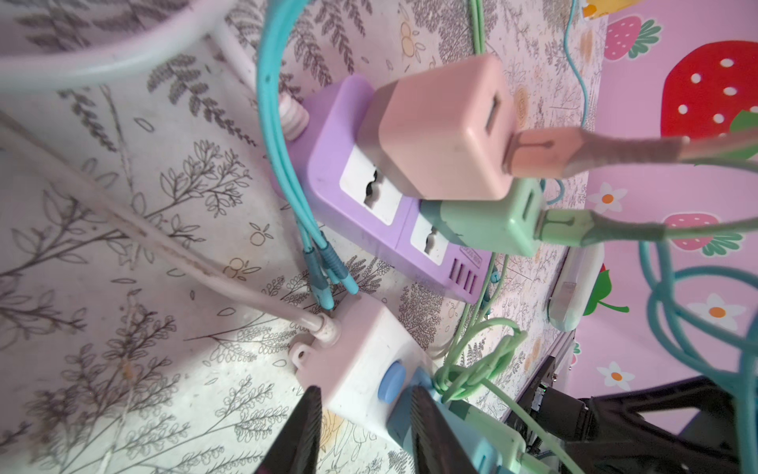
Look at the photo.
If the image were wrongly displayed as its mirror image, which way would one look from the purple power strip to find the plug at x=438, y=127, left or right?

left

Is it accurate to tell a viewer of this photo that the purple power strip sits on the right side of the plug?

no

